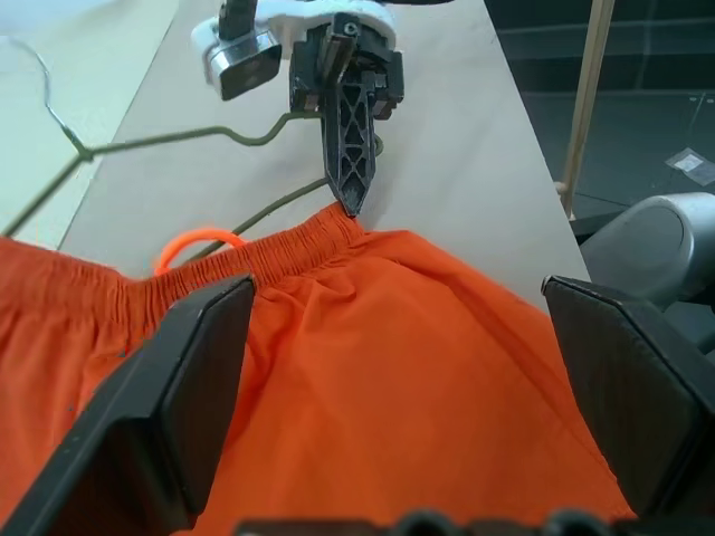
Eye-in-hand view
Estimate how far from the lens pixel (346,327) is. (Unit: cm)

Roughly 23.5 cm from the viewpoint.

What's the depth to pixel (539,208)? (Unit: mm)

285 mm or so.

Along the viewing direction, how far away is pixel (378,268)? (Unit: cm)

About 25.2 cm.

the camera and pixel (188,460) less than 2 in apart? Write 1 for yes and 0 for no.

0

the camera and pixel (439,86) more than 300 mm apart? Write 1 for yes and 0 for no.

1

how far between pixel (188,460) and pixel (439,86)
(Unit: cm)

approx 37.5 cm

